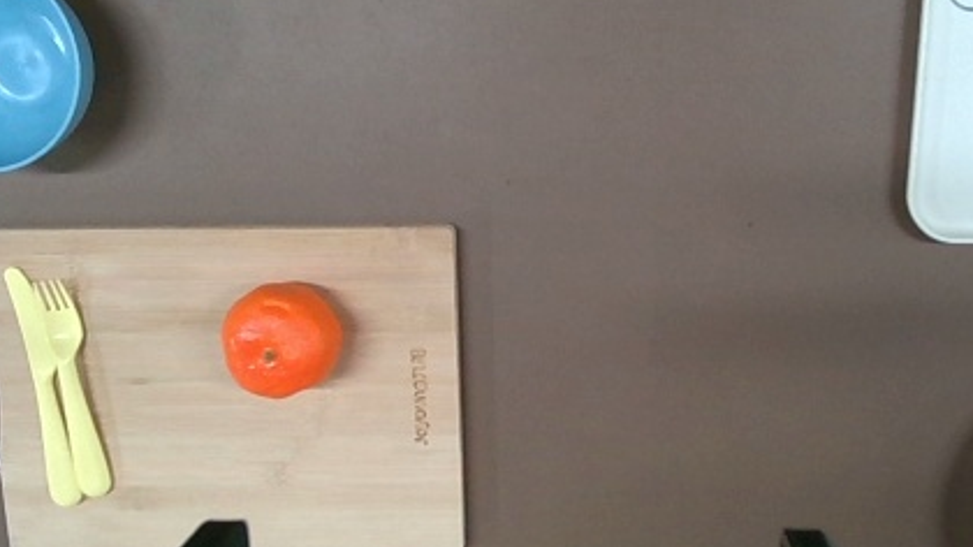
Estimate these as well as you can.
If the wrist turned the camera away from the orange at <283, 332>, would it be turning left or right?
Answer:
right
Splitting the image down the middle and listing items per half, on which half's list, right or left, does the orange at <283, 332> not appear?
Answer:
right
